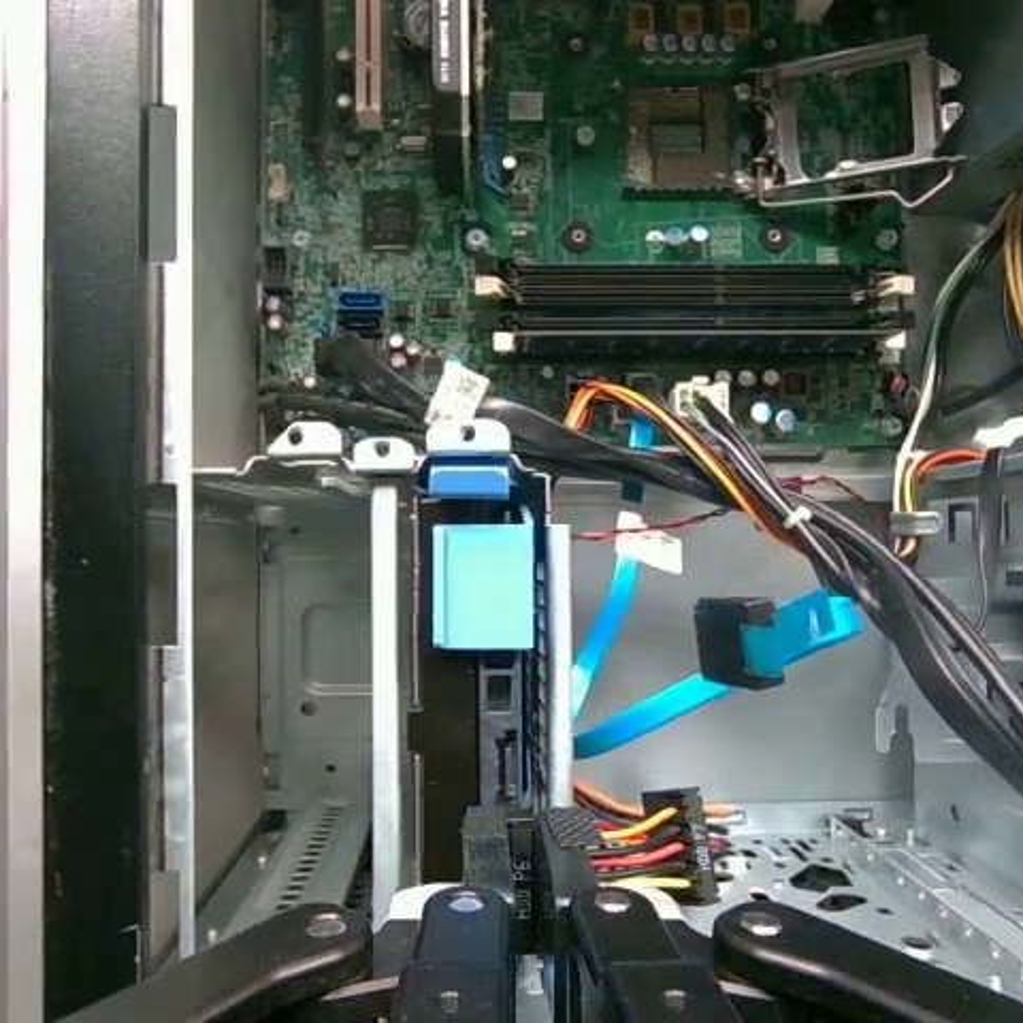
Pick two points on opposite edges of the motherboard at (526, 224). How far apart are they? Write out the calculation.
Physical size ~ 24.3 cm
Opposite edges: (265, 224), (902, 224)
Apparent size = 902 - 265 = 637 px
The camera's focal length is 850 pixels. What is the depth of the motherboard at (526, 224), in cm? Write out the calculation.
Distance = focal length * physical size / apparent size = 850 * 24.3 / 637 = 32.4 cm
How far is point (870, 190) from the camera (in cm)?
30.9
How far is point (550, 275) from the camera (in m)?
0.31
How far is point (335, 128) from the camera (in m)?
0.32
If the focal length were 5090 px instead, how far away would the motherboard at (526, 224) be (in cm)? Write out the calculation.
Distance = focal length * physical size / apparent size = 5090 * 24.3 / 637 = 194.2 cm
